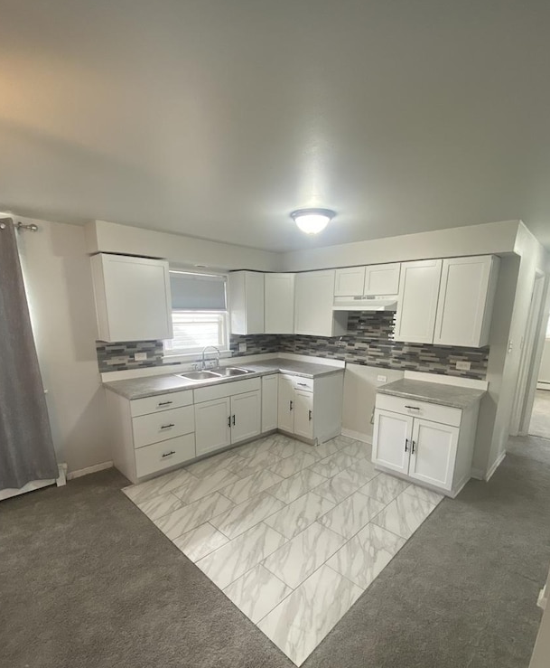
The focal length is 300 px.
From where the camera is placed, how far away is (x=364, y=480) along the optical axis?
2.90m

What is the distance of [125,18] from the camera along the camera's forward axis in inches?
30.0

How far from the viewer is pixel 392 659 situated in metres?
1.42

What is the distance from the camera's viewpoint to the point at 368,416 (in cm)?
369

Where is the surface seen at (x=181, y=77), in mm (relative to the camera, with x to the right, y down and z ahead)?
(-300, -823, 971)

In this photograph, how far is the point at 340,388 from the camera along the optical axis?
3.87 meters

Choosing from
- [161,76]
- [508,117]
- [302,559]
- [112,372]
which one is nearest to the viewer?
[161,76]

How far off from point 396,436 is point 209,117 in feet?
9.51

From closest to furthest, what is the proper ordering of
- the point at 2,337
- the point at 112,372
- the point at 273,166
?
1. the point at 273,166
2. the point at 2,337
3. the point at 112,372

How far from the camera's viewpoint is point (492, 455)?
9.95 ft

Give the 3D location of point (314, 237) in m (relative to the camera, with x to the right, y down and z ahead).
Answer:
(0.41, -1.00, 3.14)

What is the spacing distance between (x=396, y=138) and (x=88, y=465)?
3706 millimetres

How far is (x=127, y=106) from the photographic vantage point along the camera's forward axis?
110 cm

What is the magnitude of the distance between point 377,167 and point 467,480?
9.89 feet

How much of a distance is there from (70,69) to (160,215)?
160cm

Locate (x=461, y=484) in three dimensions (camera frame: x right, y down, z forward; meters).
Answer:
(1.75, 1.43, 2.82)

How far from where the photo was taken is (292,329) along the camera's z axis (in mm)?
4061

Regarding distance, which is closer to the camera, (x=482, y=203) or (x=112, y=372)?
(x=482, y=203)

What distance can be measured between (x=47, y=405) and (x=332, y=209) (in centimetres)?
306

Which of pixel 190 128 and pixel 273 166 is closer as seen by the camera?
pixel 190 128

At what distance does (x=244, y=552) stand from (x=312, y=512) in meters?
0.65

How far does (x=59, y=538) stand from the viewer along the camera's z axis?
214cm

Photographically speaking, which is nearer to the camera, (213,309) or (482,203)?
(482,203)
